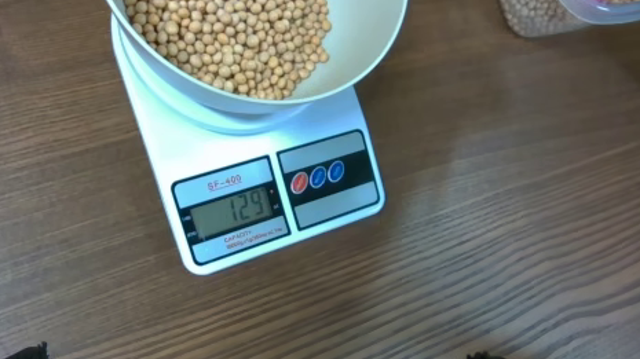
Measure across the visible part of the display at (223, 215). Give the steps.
True size ≈ 5.2 cm
Edge pixels: (194, 225), (269, 201)
Size in pixels = √((269 − 194)² + (225 − 201)²) = 79 px
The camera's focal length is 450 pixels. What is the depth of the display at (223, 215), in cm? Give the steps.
Depth = focal length × true size / size in pixels = 450 × 5.2 / 79 = 29.6 cm
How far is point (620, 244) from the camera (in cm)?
40.6
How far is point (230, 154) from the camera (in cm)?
28.9
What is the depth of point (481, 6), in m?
0.391
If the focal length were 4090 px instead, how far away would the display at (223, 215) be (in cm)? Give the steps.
Depth = focal length × true size / size in pixels = 4090 × 5.2 / 79 = 269.2 cm
